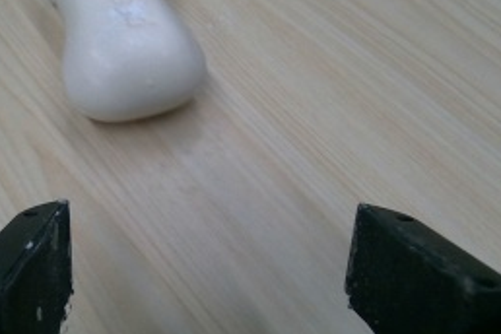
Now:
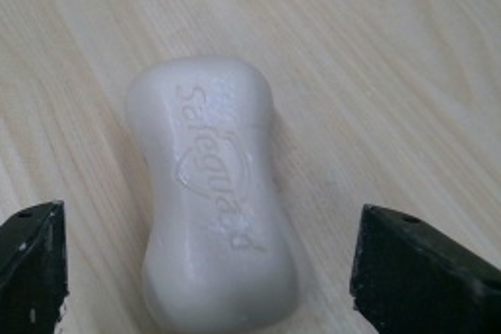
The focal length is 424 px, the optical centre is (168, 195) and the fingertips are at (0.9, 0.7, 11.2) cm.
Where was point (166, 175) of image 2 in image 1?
out of view
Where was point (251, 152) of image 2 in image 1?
out of view
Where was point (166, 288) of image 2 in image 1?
[79, 88]
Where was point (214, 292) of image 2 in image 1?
[119, 68]
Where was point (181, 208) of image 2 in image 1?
[83, 12]
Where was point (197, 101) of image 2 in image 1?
out of view
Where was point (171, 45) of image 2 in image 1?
out of view
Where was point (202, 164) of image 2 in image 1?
out of view
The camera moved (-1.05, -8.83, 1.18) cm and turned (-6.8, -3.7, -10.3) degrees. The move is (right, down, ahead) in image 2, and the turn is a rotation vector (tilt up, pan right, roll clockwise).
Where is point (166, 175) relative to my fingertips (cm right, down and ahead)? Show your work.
In image 1: out of view, so can't triangulate
Depth by eye ≈ 13.1 cm
Right of the camera = (x - centre x) × depth / focal length = (166 - 168) × 13.1 / 424 = -0.1 cm
Down from the camera = (y - centre y) × depth / focal length = (175 - 195) × 13.1 / 424 = -0.6 cm
Offset = (right, down, depth) - fingertips = (-0.1, -0.6, 13.1) - (0.9, 0.7, 11.2) = (-1.0, -1.3, 1.9) cm
Is that point where the fingertips would close? no
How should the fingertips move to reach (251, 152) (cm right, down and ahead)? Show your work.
In image 1: out of view, so can't triangulate
Depth by eye ≈ 13.2 cm
Right of the camera = (x - centre x) × depth / focal length = (251 - 168) × 13.2 / 424 = 2.6 cm
Down from the camera = (y - centre y) × depth / focal length = (152 - 195) × 13.2 / 424 = -1.3 cm
Offset = (right, down, depth) - fingertips = (2.6, -1.3, 13.2) - (0.9, 0.7, 11.2) = (1.7, -2.0, 2.0) cm
Is that point where the fingertips would close? no
